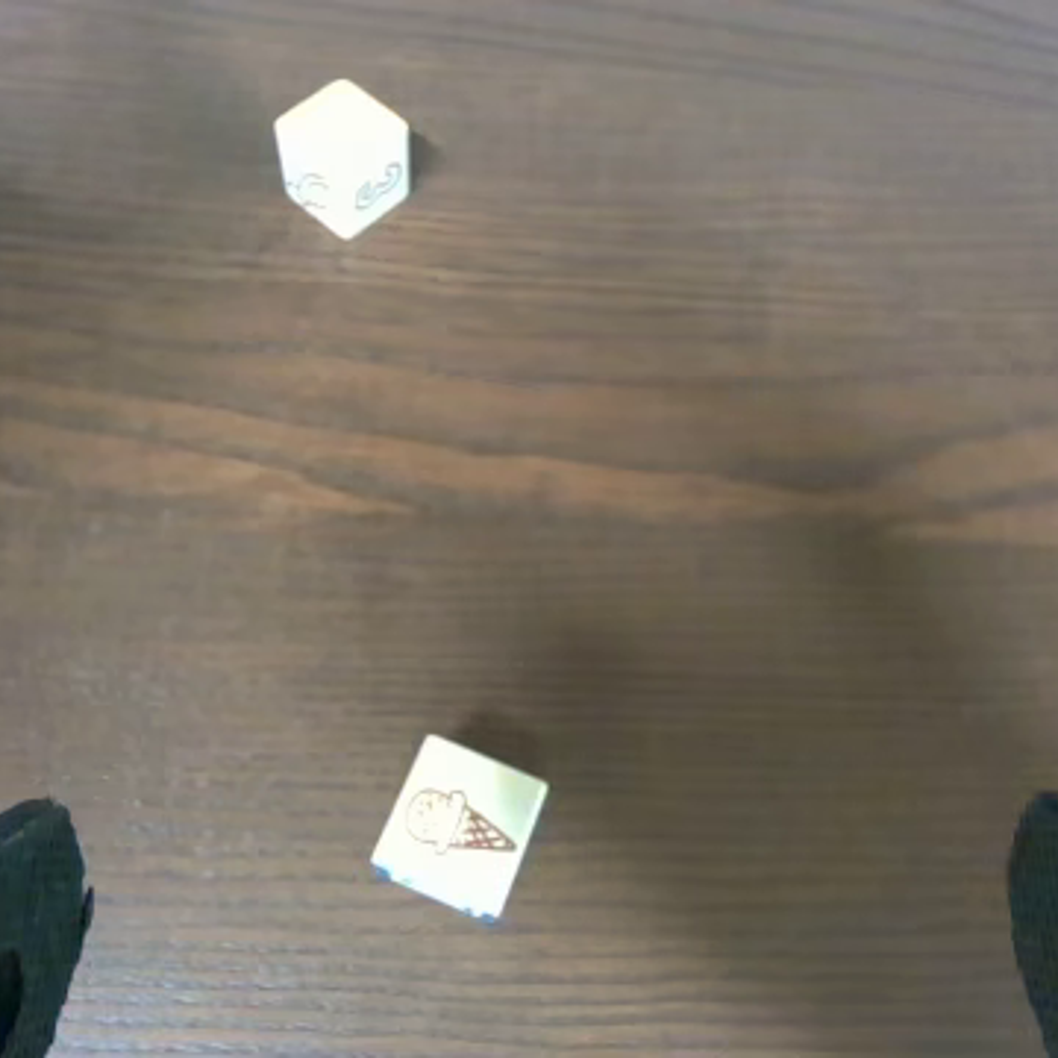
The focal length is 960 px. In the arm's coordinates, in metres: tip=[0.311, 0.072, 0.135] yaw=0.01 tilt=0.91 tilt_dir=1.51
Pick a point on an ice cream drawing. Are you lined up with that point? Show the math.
Ice cream drawing: pixel (445, 824)
Going straight down, the gripper lands at: (482, 958)
Error right in the image ≈ -0.010 m
Error up in the image ≈ 0.025 m
Image right, in the arm's axes = (cos(yaw), sin(yaw)) = (cos(0.01), sin(0.01)) = (1.000, 0.010)
Image up, in the arm's axes = (-sin(yaw), cos(yaw)) = (-0.010, 1.000)
Move = error right × image right + error up × image up = -0.010 × (1.000, 0.010) + 0.025 × (-0.010, 1.000) = (-0.010, 0.025) m
Target = tip + move = (0.311, 0.072) + (-0.010, 0.025) = (0.301, 0.097) m
Distance to move = √((-0.010)² + 0.025²) = 0.027 m
Lined up (within 0.02 m)? 0.027 ≥ 0.02, so no
